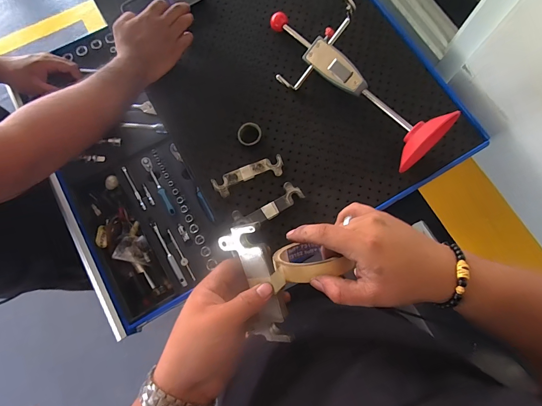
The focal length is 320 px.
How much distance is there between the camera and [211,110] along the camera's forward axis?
556 mm

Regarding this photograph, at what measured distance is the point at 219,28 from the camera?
599 mm

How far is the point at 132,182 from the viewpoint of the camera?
61.2cm

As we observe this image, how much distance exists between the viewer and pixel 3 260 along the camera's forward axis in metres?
0.553

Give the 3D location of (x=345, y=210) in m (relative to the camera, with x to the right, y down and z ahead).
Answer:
(0.084, 0.009, 0.356)

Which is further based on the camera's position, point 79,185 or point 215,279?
point 79,185

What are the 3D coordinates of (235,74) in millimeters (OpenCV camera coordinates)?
(-63, -231, 572)

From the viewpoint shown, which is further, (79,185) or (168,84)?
(79,185)

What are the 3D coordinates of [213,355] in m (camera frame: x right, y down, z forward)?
(-0.050, 0.133, 0.274)

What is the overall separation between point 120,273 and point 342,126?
0.479 m

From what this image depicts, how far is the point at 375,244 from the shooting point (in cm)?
27.7

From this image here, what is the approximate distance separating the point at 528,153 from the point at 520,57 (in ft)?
0.536

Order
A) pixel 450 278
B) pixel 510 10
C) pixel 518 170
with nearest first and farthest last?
pixel 450 278
pixel 510 10
pixel 518 170

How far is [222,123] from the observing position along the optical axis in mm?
552

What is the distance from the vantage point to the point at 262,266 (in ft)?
1.014

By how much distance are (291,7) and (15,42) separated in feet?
6.055

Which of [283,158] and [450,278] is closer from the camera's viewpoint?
[450,278]

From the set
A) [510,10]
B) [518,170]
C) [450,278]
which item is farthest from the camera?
[518,170]

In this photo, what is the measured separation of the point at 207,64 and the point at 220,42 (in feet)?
0.170

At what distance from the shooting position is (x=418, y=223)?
94.3cm

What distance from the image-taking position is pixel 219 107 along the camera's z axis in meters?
0.557

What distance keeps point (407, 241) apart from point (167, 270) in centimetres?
43.0

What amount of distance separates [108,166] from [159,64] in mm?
219
